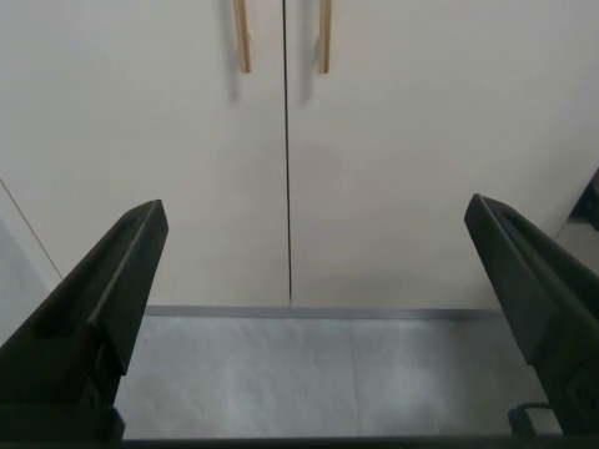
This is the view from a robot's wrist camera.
[INFO] lens-to-grey floor near (302, 362) distance: 76 centimeters.
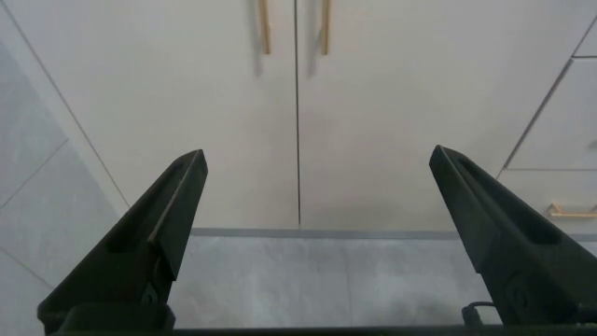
[INFO] lens-to-spot at (426, 300) distance: 71 centimeters.
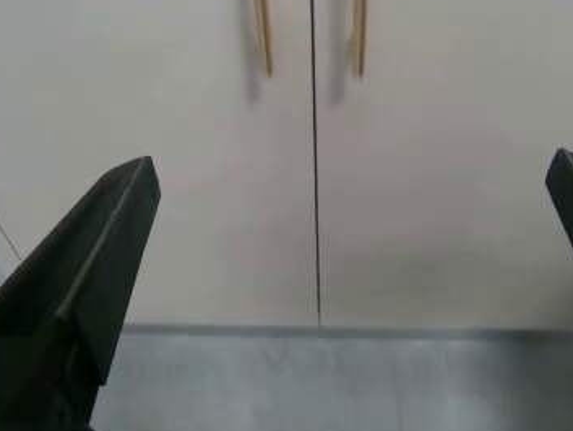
[INFO] lens-to-cabinet doors near (481, 108) distance: 49 centimeters.
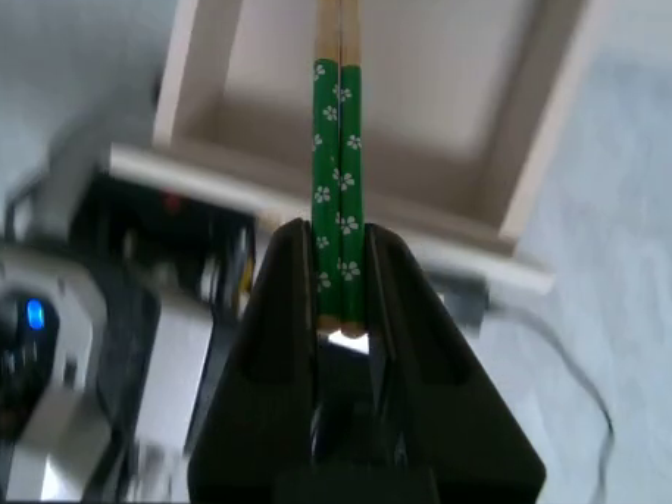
[INFO] lens-to-open drawer near (274, 125) distance: 58 centimeters.
